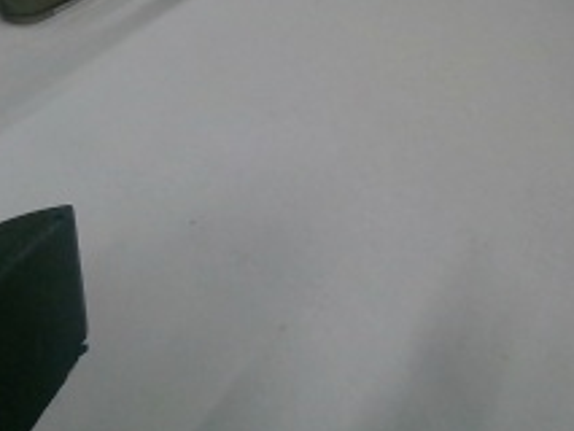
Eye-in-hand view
[INFO] lens-to-spot at pixel <389, 313> distance: 15.4 cm
[INFO] straight-line distance the spot at pixel <340, 286> to the spot at pixel <389, 313>: 1.5 cm
[INFO] depth excess of the spot at pixel <340, 286> over the spot at pixel <55, 235>: 8.0 cm
